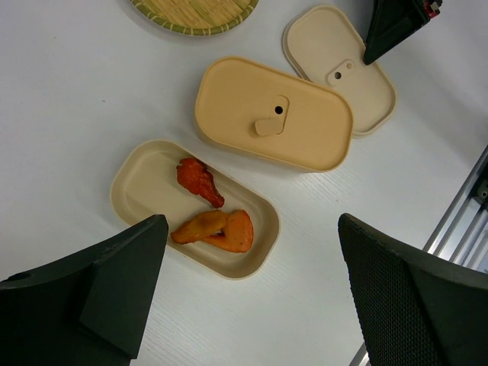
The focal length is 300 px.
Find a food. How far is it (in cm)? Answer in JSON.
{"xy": [195, 178], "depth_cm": 33.3}
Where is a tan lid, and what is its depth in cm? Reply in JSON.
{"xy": [324, 47], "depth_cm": 40.7}
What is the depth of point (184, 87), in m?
0.366
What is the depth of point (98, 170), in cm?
34.2
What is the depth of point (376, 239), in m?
0.106
